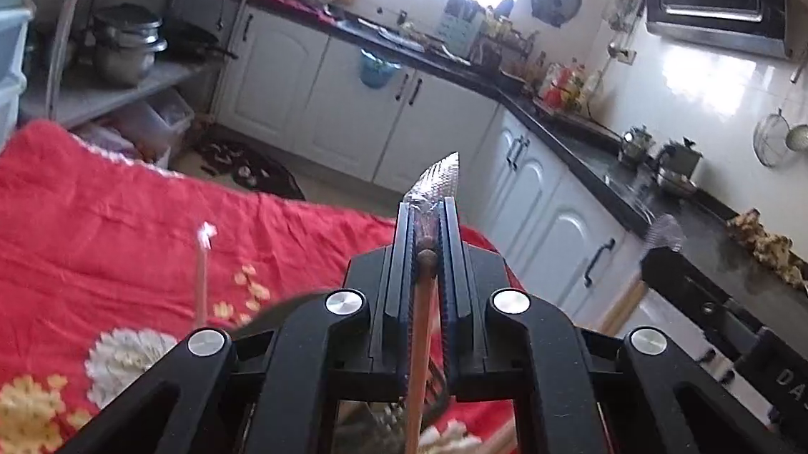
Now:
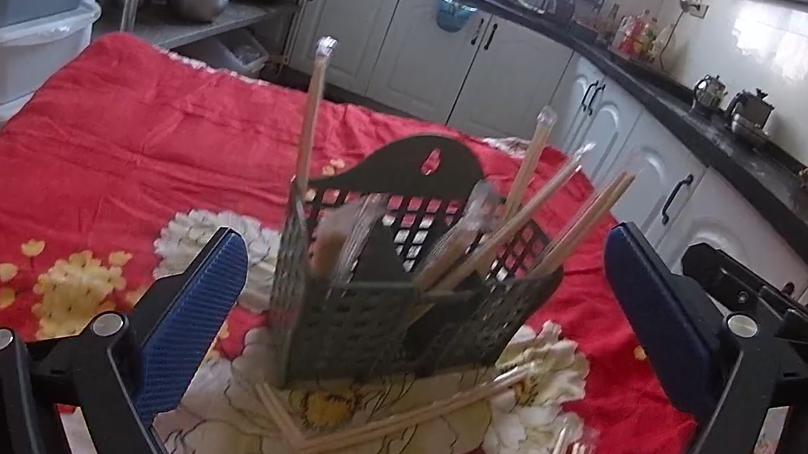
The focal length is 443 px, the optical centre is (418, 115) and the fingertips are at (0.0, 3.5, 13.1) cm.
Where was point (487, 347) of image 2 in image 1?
[392, 452]
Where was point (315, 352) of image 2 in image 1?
out of view
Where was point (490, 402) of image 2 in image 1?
out of view
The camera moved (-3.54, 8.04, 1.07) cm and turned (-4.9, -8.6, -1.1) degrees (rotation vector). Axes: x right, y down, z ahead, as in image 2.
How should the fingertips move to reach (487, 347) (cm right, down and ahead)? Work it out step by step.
In image 1: (392, 452)
Lens distortion: too large to triangulate
Depth by eye ≈ 29.9 cm
Right of the camera ≈ 5.2 cm
Down from the camera ≈ 17.6 cm
Offset = (right, down, depth) - fingertips = (5.2, 17.6, 29.9) - (0.0, 3.5, 13.1) = (5.2, 14.1, 16.8) cm
If I closed now, would that point be between the fingertips? no
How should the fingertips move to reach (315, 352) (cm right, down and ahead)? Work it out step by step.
In image 1: out of view, so can't triangulate
Depth by eye ≈ 22.9 cm
Right of the camera ≈ -6.1 cm
Down from the camera ≈ 14.0 cm
Offset = (right, down, depth) - fingertips = (-6.1, 14.0, 22.9) - (0.0, 3.5, 13.1) = (-6.1, 10.5, 9.8) cm
If I closed now, would that point be between the fingertips? no
